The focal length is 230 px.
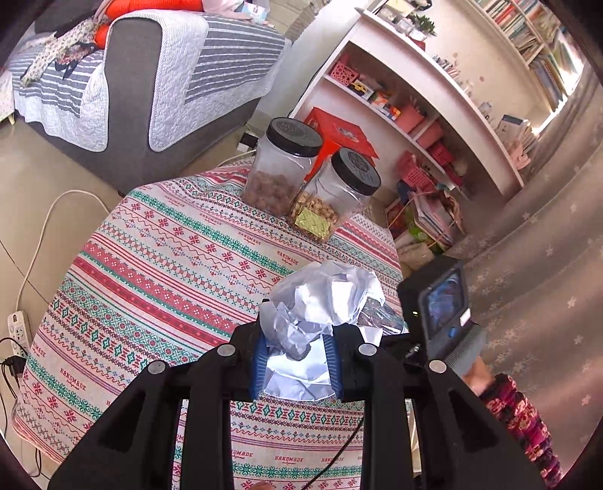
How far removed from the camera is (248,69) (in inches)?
21.54

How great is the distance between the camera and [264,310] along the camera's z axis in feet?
0.327

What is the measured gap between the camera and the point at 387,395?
54mm

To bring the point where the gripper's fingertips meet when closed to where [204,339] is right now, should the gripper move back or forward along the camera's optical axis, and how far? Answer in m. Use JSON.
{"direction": "forward", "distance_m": 0.123}

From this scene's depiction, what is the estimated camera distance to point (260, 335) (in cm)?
9.3

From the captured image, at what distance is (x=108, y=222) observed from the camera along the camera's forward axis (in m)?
0.254

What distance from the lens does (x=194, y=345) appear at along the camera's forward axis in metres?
0.243

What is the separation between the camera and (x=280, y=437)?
226mm

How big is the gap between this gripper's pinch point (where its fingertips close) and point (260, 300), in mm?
206

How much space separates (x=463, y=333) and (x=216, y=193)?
1.410ft

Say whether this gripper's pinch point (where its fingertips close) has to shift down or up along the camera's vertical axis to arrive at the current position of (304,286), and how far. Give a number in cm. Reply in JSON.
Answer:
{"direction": "up", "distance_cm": 1.9}

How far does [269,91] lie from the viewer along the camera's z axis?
3.082 feet

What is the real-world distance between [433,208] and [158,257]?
40.22 inches

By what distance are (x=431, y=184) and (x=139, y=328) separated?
121.6 cm

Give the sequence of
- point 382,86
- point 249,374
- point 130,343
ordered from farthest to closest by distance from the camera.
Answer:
point 382,86, point 130,343, point 249,374

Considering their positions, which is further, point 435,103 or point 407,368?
point 435,103

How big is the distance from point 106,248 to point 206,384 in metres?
0.291

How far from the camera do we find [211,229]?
0.342m

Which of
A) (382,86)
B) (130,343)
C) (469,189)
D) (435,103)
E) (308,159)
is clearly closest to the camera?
(130,343)

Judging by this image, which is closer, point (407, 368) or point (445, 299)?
point (407, 368)

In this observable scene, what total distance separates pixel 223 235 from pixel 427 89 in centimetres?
74.3

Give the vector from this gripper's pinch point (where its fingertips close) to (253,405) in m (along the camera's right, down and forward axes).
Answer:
(-0.054, 0.158, 0.107)

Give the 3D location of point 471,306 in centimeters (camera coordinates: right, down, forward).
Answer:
(67.6, 22.0, 69.1)

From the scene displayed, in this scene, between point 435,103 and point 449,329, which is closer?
point 449,329

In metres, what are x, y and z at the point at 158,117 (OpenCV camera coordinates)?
(-0.269, -0.257, 0.336)

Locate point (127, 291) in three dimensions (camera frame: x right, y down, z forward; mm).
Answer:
(-211, 52, 228)

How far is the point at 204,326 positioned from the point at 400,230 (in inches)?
41.01
